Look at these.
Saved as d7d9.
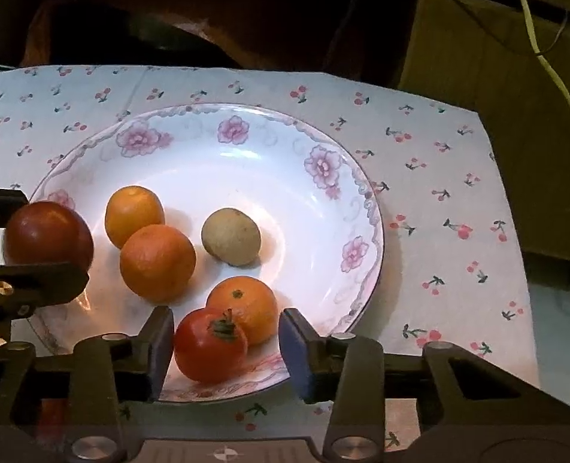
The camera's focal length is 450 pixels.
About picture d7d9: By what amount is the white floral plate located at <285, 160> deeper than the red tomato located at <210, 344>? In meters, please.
Depth difference is 0.104 m.
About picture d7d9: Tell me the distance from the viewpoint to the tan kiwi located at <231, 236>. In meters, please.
It's 0.209 m away.
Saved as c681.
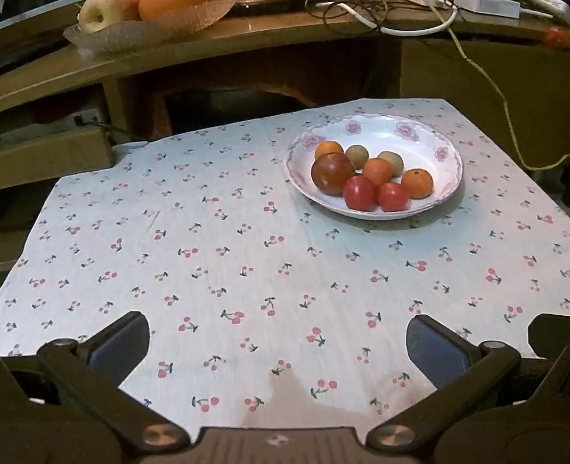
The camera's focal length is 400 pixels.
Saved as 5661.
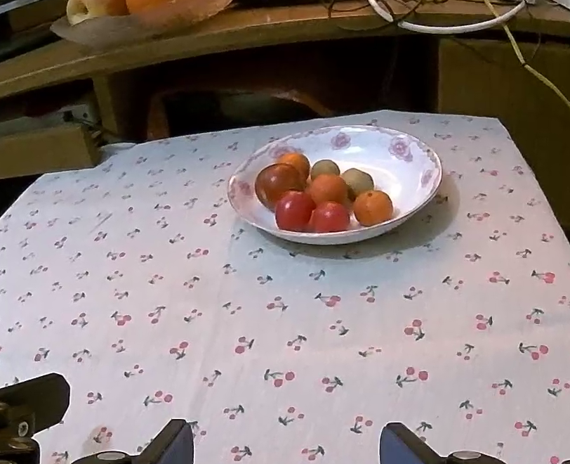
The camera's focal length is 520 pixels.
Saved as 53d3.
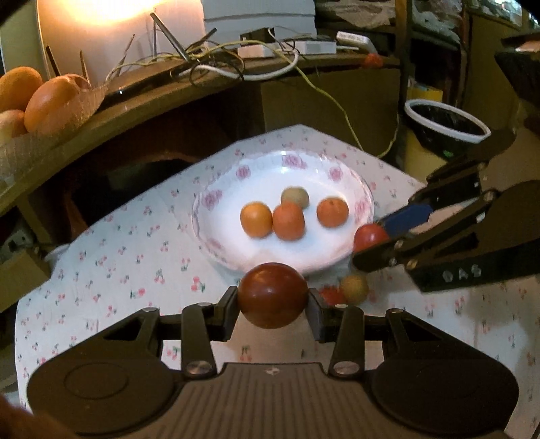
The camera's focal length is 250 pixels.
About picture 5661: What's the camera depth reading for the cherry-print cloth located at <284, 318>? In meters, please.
Maybe 0.351 m.
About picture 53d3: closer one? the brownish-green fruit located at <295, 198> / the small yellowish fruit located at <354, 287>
The small yellowish fruit, I think.
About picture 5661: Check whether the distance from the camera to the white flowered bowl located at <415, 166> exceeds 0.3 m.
Yes.
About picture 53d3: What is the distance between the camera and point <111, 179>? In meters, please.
Looks like 0.374 m.
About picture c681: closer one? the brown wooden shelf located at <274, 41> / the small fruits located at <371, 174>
The small fruits.
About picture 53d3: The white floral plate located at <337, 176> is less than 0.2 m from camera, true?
No.
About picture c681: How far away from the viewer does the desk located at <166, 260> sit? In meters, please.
0.350 m, roughly.
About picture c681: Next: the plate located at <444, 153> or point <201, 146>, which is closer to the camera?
The plate located at <444, 153> is closer.
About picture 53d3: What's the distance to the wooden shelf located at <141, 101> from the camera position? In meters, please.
It's about 0.266 m away.
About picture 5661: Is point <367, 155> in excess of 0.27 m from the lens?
Yes.
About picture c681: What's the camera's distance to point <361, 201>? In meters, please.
About 0.348 m from the camera.
